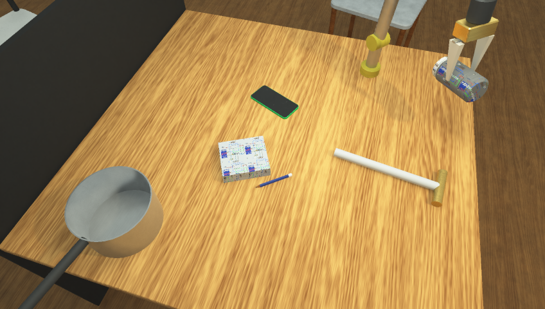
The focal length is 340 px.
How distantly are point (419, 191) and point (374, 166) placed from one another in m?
0.14

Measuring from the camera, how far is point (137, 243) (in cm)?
81.6

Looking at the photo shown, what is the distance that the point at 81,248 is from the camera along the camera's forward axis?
744 mm

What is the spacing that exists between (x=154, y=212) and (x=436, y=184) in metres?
0.74

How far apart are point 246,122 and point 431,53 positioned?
0.77 meters

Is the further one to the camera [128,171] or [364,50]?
[364,50]

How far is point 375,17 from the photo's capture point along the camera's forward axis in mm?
1728

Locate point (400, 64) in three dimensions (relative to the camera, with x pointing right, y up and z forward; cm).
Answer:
(46.9, 33.0, 125.1)

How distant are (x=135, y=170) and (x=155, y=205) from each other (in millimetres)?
104

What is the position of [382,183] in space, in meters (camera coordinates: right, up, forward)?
(0.310, -0.082, 0.958)

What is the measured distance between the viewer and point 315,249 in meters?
0.85

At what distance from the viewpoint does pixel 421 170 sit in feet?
3.22

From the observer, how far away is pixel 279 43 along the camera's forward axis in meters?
1.33

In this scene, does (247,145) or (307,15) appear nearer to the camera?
(247,145)

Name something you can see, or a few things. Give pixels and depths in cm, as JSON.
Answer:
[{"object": "hammer", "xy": [402, 174], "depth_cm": 94.8}, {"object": "box", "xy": [243, 159], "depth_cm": 96.7}, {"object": "phone", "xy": [274, 102], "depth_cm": 113.6}, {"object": "jar", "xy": [461, 80], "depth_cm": 87.0}]

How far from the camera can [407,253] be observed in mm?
841

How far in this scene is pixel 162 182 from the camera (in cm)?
96.8
